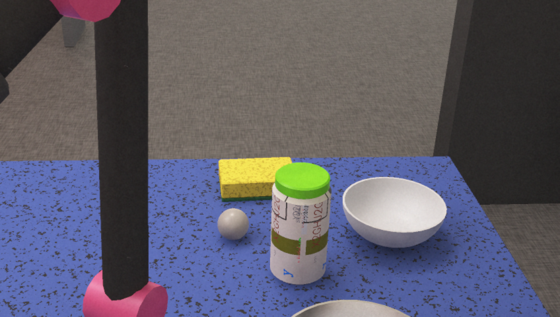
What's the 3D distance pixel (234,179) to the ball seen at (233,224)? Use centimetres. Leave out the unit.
11.8
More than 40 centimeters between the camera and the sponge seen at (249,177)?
yes
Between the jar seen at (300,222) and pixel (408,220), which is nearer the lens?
jar seen at (300,222)
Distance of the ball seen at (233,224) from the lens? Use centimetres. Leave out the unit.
89.3
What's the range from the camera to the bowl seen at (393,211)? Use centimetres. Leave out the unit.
97.8
